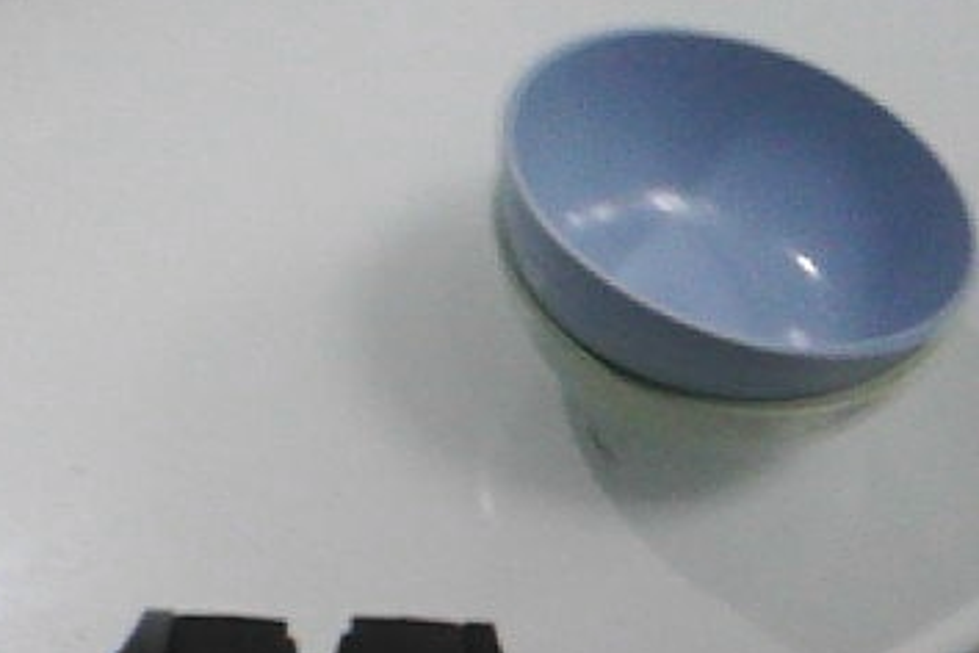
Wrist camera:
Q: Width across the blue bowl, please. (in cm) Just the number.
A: 13.2
